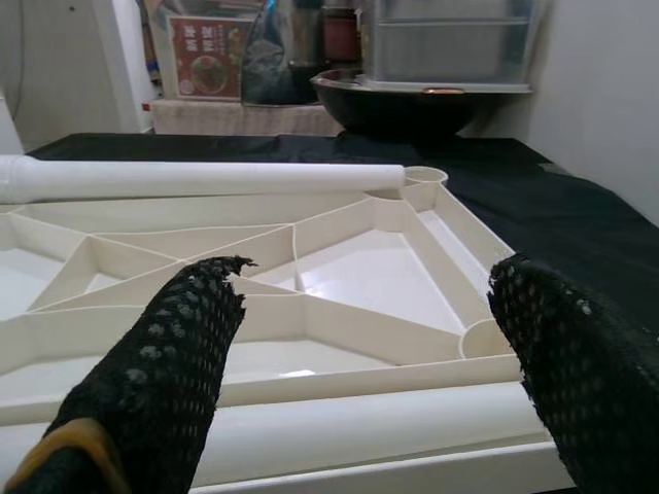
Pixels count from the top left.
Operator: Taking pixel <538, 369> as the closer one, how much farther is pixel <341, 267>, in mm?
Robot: 270
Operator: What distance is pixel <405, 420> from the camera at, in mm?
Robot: 186
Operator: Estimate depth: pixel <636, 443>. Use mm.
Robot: 60
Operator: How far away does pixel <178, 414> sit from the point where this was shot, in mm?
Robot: 66
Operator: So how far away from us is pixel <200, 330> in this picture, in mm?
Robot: 76
